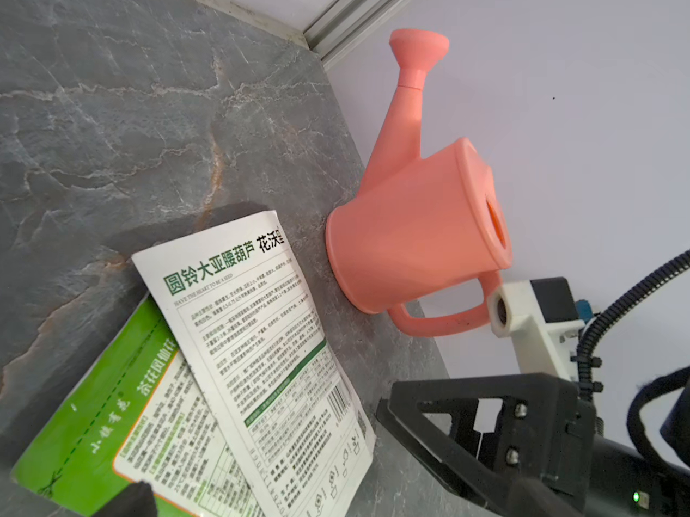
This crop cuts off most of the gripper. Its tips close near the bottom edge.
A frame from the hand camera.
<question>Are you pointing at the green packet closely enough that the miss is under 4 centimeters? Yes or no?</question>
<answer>no</answer>
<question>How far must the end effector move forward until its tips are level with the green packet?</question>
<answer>The green packet: 4.1 centimeters.</answer>
